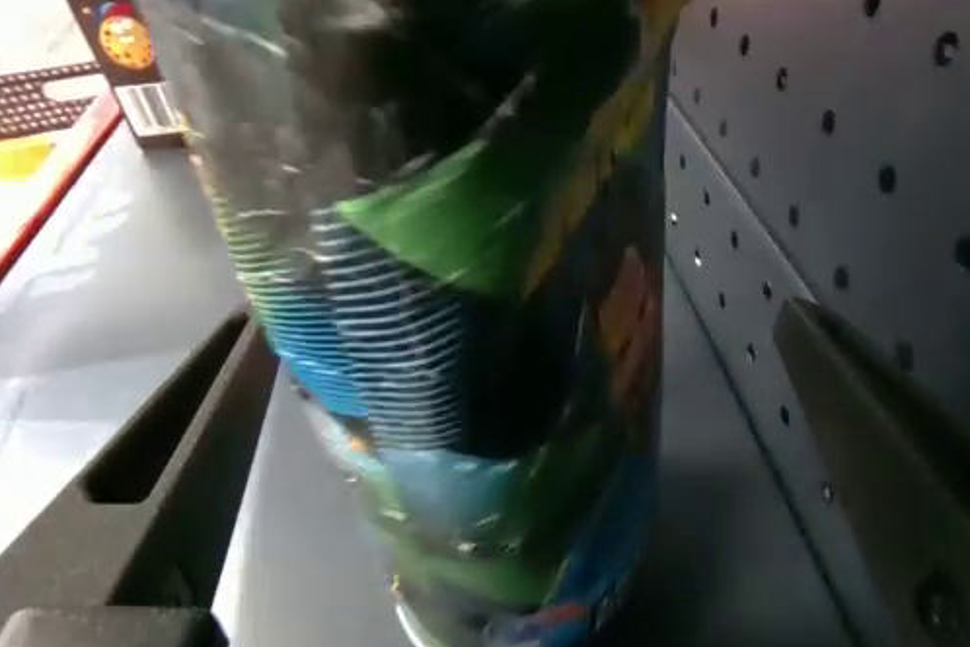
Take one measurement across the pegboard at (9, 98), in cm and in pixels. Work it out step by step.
True size ≈ 6.8 cm
Edge pixels: (6, 74), (16, 137)
Apparent size = √((16 - 6)² + (137 - 74)²) = 64 px
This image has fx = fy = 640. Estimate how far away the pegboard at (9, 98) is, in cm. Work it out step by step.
Depth = focal length · true size / apparent size = 640 · 6.8 / 64 = 68.0 cm
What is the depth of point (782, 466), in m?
0.199
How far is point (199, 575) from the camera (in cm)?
8.7
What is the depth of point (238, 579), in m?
0.187
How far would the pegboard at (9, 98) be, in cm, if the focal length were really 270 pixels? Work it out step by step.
Depth = focal length · true size / apparent size = 270 · 6.8 / 64 = 28.7 cm
